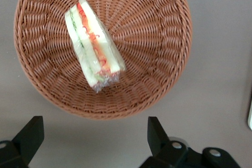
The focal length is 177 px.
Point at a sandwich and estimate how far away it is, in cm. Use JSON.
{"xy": [94, 43], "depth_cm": 24.7}
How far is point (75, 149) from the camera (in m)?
0.412
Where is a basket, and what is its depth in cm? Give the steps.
Pixel: (154, 19)
Edge pixels: (14, 35), (191, 35)
Span in the image = 191 − 14 = 177 px
Physical span ≈ 28.9 cm
Depth = focal length × physical span / span in the image = 177 × 28.9 / 177 = 28.9 cm
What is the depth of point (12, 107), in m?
0.384
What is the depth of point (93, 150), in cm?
41.2
